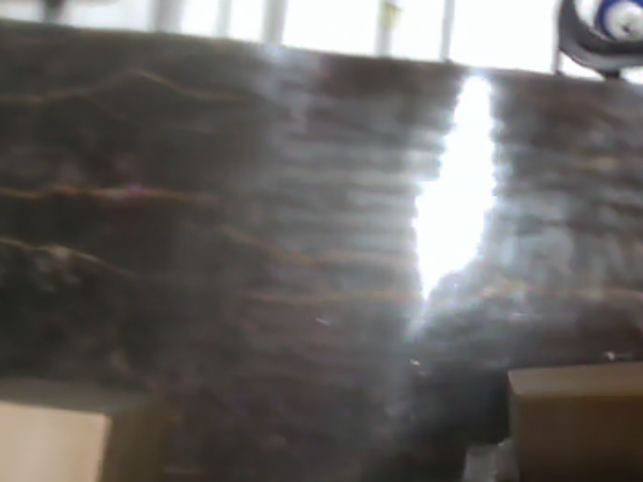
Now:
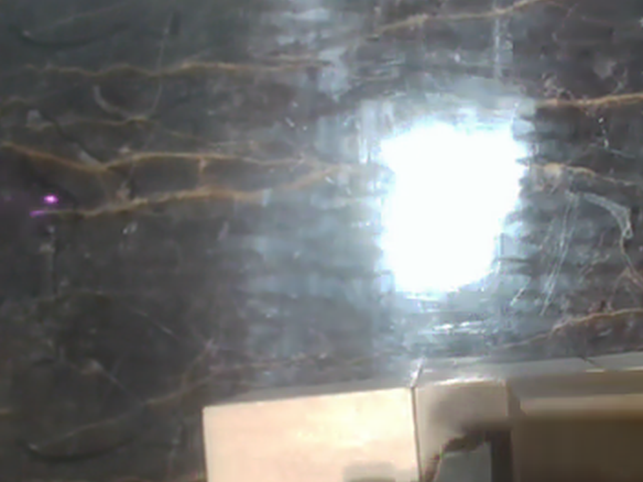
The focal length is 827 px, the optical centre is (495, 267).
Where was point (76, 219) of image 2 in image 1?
[279, 303]
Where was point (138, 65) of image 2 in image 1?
[351, 170]
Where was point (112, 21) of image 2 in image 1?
[333, 128]
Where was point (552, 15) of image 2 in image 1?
out of view
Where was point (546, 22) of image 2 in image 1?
out of view
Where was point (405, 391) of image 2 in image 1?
out of view
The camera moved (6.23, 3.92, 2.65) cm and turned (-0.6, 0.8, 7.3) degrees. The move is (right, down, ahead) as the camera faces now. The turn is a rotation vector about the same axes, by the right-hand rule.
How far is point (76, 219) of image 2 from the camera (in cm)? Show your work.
Same point in image 1: (279, 303)
Lens distortion: small
Corrected for the turn = (279, 303) rotated by (0.6, -0.8, -7.3) degrees = (273, 322)
Parallax in x = 273 − 76 = 197 px
Pixels from centre = 273 − 495 = -222 px
Depth = (focal length × move right − pixels from centre × move ahead) / parallax = (827 × 6.23 − (-222) × 2.65) / 197 = (5152.21 − (-588.3)) / 197 = 5740.51 / 197 = 29.1 cm
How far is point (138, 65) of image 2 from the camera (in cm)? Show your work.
Same point in image 1: (351, 170)
Lens distortion: small
Corrected for the turn = (351, 170) rotated by (0.6, -0.8, -7.3) degrees = (327, 181)
Parallax in x = 327 − 138 = 189 px
Pixels from centre = 327 − 495 = -168 px
Depth = (focal length × move right − pixels from centre × move ahead) / parallax = (827 × 6.23 − (-168) × 2.65) / 189 = (5152.21 − (-445.2)) / 189 = 5597.41 / 189 = 29.6 cm
